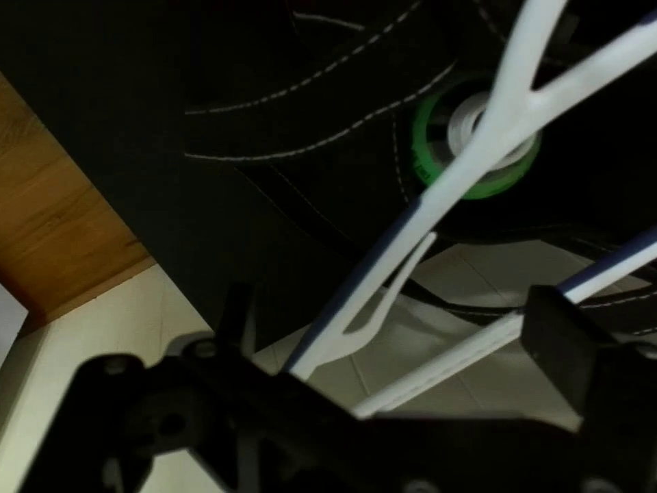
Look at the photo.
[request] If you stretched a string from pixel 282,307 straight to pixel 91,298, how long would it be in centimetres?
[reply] about 58.1 cm
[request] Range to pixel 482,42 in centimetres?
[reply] about 16.0 cm
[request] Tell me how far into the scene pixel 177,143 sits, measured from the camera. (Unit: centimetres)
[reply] about 43.4 cm
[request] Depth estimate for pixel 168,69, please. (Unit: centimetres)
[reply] about 40.3 cm
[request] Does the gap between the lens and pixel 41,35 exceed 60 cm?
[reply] nope
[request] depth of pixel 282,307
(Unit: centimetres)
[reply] about 54.6 cm
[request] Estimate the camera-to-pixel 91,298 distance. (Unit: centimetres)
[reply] about 95.2 cm
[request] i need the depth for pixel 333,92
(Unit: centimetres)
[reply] about 18.1 cm
